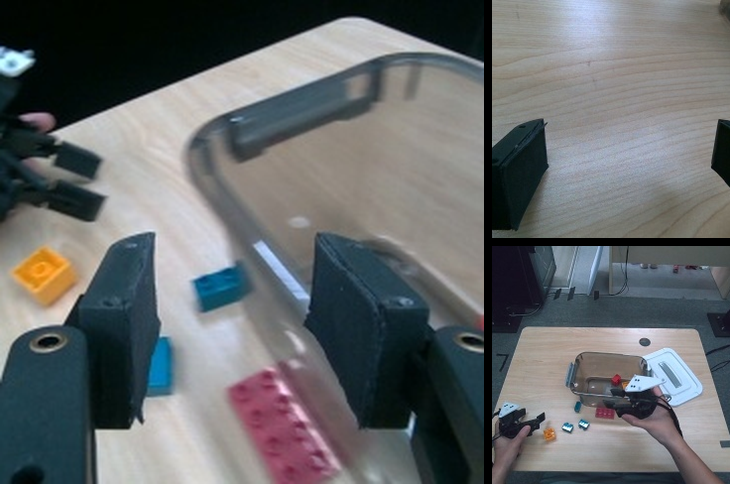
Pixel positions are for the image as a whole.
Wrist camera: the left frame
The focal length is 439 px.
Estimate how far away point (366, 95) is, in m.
0.25
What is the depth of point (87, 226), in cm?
36.8
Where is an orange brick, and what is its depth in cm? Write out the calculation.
Position in the image: (43, 273)
Endpoints: (30, 256), (62, 292)
Size in pixels = sqrt((62 - 30)^2 + (292 - 256)^2) = 48 px
Actual size ≈ 3.7 cm
Distance from the camera = focal length * actual size / size in pixels = 439 * 3.7 / 48 = 33.8 cm
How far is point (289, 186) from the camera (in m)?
0.27
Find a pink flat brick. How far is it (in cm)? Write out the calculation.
Position in the image: (277, 414)
Endpoints: (257, 445), (309, 416)
Size in pixels = sqrt((309 - 257)^2 + (445 - 416)^2) = 60 px
Actual size ≈ 3.1 cm
Distance from the camera = focal length * actual size / size in pixels = 439 * 3.1 / 60 = 22.7 cm
